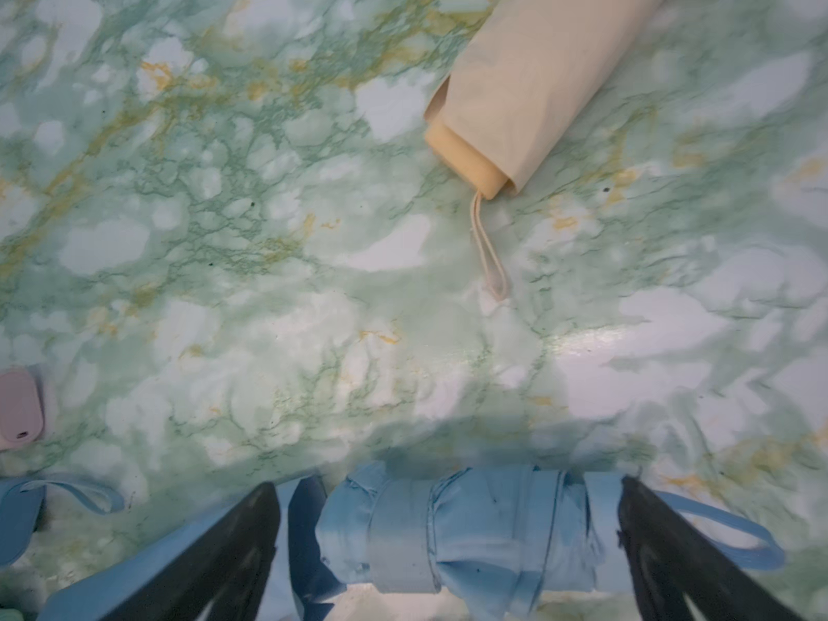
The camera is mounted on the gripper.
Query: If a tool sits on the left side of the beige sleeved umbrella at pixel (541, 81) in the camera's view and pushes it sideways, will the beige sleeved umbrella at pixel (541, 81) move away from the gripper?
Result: yes
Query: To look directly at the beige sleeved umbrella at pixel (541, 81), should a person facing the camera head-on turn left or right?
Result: left
